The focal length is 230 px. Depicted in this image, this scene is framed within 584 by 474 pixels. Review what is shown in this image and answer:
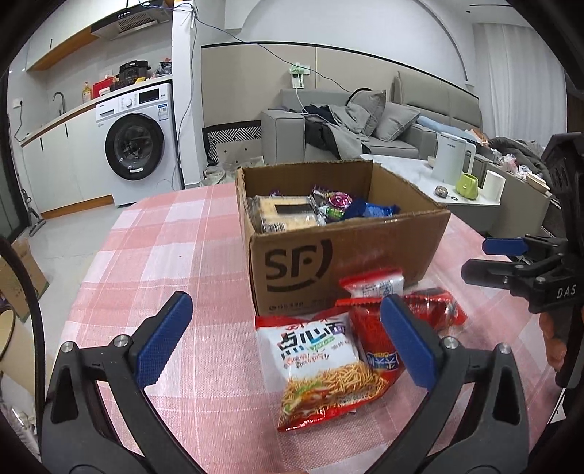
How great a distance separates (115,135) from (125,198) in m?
0.64

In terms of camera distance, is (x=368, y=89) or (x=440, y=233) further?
(x=368, y=89)

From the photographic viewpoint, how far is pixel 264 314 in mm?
233

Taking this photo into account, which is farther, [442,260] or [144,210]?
[144,210]

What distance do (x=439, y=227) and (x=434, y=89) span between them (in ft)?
11.58

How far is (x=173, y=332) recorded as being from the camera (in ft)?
0.28

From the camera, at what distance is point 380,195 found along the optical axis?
34.7 cm

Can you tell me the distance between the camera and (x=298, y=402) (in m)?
0.13

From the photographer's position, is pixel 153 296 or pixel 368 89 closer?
pixel 153 296

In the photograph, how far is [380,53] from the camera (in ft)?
6.89

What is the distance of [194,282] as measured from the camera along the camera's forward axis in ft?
0.99

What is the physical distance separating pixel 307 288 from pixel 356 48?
10.201 feet

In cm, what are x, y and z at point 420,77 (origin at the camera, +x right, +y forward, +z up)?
(190.1, 220.1, 215.3)

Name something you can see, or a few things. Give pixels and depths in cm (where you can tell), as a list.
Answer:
- washing machine (137, 142): 159.8 cm
- blue packet (369, 210)
- open cardboard box (343, 252): 20.1 cm
- small white pack (376, 284): 21.1 cm
- green cup (469, 186): 78.9 cm
- noodle-snack bag (321, 365): 15.2 cm

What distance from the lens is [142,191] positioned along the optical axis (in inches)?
69.69

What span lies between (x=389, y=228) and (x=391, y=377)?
138 millimetres

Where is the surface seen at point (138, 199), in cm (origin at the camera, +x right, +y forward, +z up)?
(-141.5, 180.2, 28.7)

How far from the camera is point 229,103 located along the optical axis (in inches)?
87.65
